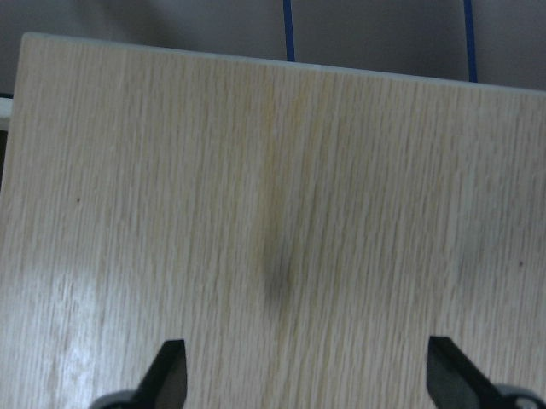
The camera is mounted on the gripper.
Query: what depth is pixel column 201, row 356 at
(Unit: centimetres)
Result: About 18.8 centimetres
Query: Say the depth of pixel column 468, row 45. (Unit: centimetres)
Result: About 47.9 centimetres
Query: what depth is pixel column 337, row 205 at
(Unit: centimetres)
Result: About 18.5 centimetres
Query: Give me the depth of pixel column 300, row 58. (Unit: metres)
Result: About 0.480 metres
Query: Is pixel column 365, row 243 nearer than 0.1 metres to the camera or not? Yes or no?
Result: No
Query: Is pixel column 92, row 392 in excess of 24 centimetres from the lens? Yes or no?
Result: No
